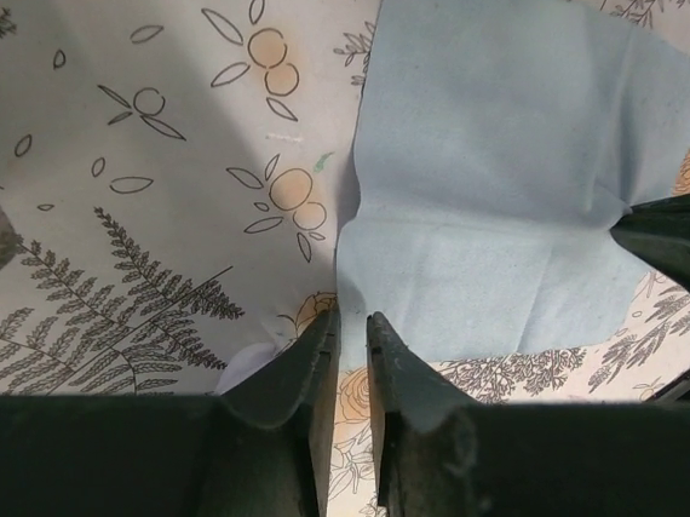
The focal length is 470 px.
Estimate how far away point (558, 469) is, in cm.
3.0
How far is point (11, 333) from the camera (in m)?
0.12
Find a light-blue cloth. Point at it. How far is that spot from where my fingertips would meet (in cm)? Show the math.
Where the fingertips would meet: pixel (351, 321), depth: about 14.9 cm
Light-blue cloth: pixel (523, 116), depth: about 14.9 cm
Forward = object depth - fingertip depth = 14.9 - 14.9 = 0.0 cm
Right of the fingertips: about 5.5 cm
Down from the fingertips: about -6.5 cm
Distance = sqrt(forward^2 + right^2 + down^2) = sqrt(0.0^2 + 5.5^2 + (-6.5)^2) = 8.5 cm
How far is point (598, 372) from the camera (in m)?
0.22
